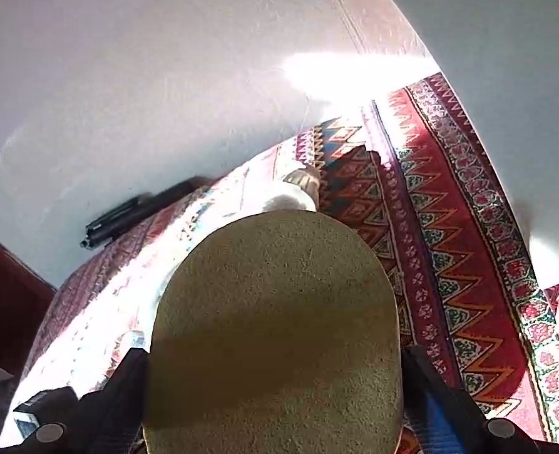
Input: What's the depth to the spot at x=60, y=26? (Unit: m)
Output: 0.538
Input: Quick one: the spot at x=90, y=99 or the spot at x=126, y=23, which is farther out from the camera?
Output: spot at x=90, y=99
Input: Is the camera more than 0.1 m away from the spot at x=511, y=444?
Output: No.
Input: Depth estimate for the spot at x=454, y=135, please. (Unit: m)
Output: 0.402
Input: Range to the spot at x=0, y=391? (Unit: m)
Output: 1.528
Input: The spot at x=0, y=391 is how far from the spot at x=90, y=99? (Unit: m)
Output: 1.833
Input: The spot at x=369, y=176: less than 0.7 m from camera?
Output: Yes.
